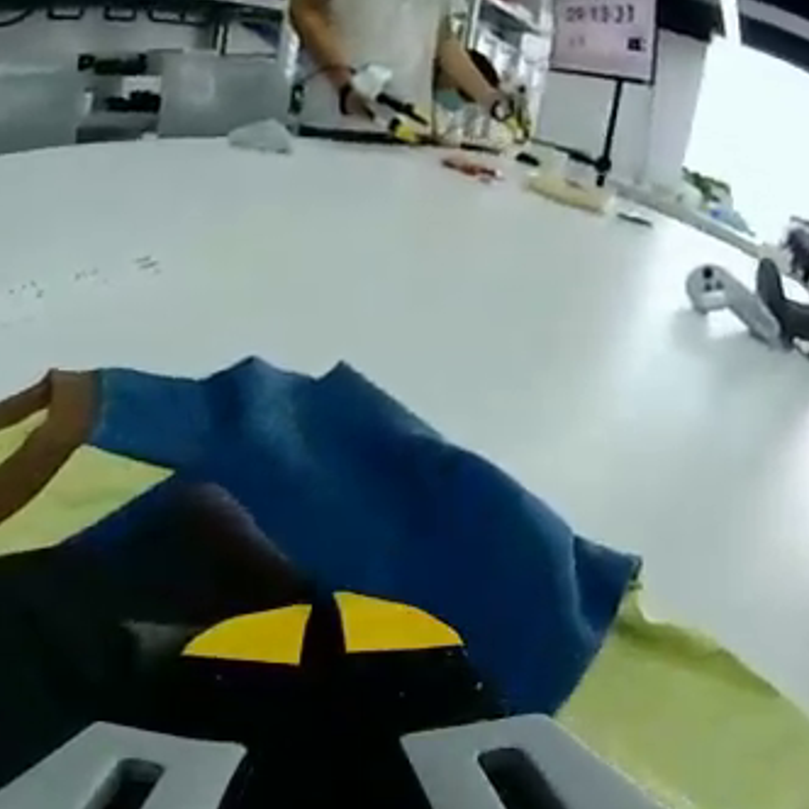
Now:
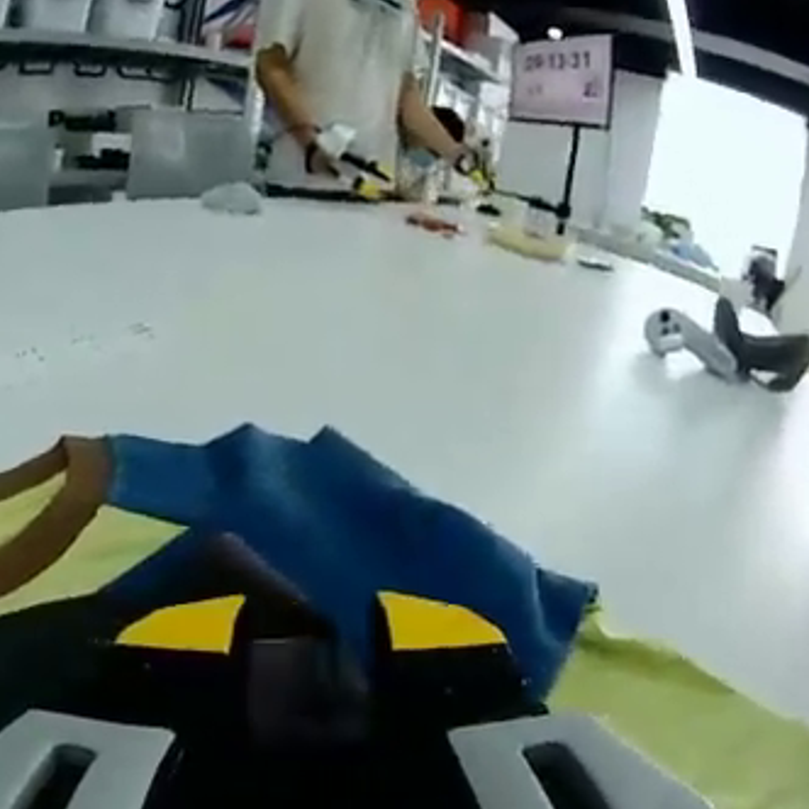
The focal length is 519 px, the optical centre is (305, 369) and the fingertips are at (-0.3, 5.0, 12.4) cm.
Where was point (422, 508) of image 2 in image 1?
[441, 455]
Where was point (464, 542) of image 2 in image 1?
[487, 496]
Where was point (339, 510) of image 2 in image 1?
[347, 456]
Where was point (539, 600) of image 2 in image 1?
[575, 572]
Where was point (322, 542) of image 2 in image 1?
[324, 488]
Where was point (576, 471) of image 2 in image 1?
[607, 431]
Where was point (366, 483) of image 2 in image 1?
[381, 426]
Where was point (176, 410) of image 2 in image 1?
[180, 346]
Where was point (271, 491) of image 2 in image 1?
[272, 433]
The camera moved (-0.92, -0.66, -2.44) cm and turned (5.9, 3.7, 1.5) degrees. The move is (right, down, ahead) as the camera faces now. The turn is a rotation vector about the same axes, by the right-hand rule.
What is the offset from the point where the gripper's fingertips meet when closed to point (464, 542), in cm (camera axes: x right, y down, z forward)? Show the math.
Match in image 1: (487, 496)
Lens distortion: too large to triangulate
Depth by eye ≈ 17.0 cm
Right of the camera ≈ 5.6 cm
Down from the camera ≈ 6.1 cm
From the fingertips = (right, down, depth) − fingertips = (5.6, 6.1, 17.0) − (-0.3, 5.0, 12.4) = (5.9, 1.1, 4.6) cm
Between the fingers? no
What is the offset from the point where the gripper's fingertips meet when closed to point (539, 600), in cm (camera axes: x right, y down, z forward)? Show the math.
Match in image 1: (575, 572)
Lens distortion: too large to triangulate
Depth by eye ≈ 14.3 cm
Right of the camera ≈ 7.6 cm
Down from the camera ≈ 7.5 cm
From the fingertips = (right, down, depth) − fingertips = (7.6, 7.5, 14.3) − (-0.3, 5.0, 12.4) = (7.9, 2.5, 1.9) cm
Between the fingers? no
